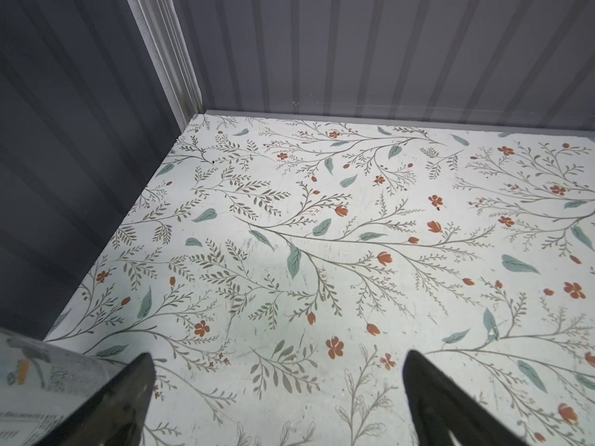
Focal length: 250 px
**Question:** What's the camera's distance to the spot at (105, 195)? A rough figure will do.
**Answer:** 32 centimetres

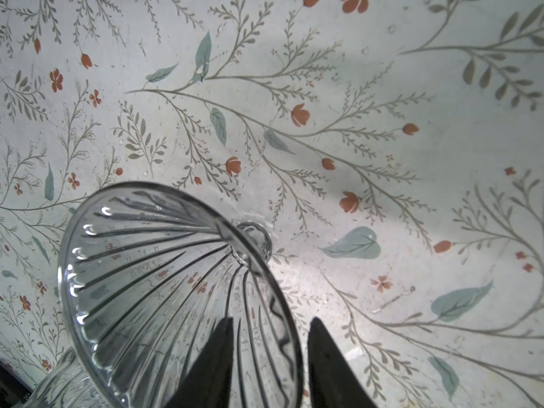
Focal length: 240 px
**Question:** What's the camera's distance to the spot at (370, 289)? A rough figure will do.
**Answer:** 15 centimetres

